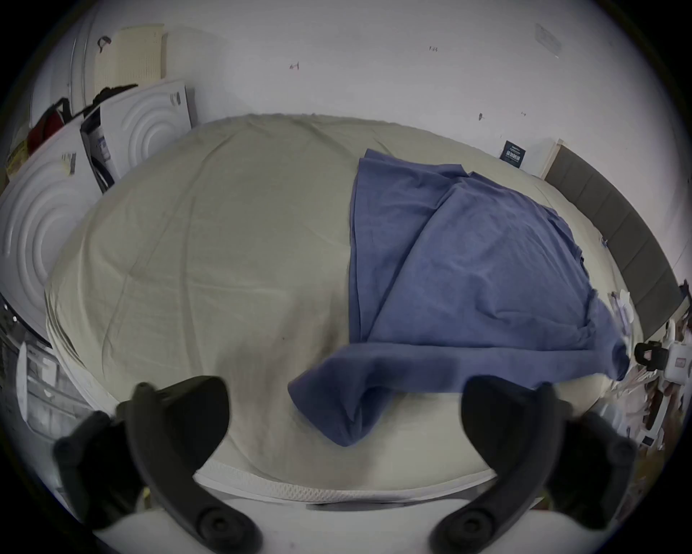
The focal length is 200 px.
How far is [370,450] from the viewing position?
111mm

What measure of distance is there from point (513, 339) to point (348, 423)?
18.2 centimetres

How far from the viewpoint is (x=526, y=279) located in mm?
209

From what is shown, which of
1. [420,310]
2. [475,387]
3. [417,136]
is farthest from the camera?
[417,136]

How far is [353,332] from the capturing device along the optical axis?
160 millimetres

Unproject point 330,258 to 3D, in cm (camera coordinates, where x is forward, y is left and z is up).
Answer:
(20.5, 1.6, 1.9)

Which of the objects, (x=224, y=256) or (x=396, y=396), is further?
(x=224, y=256)

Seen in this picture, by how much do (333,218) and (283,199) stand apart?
0.080 meters

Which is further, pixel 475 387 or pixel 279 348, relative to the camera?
pixel 279 348

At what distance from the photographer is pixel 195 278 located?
173 mm

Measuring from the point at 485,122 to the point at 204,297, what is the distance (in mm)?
1375

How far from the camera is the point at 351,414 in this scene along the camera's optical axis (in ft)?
0.345

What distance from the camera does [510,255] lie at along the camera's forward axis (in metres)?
0.237

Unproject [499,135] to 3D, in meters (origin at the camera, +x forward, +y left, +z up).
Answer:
(0.764, -0.879, 0.818)

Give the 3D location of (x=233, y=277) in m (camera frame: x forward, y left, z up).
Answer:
(0.179, 0.109, 0.000)

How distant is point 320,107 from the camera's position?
79.3cm

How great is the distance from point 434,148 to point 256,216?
601 mm

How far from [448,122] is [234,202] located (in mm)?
1129

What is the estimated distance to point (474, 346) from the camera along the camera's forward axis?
0.510ft

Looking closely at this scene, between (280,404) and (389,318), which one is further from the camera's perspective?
(389,318)

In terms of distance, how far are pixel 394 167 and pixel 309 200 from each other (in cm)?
16.4

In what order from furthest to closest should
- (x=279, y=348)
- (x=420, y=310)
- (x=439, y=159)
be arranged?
(x=439, y=159), (x=420, y=310), (x=279, y=348)

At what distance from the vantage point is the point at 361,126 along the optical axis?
59.6 centimetres
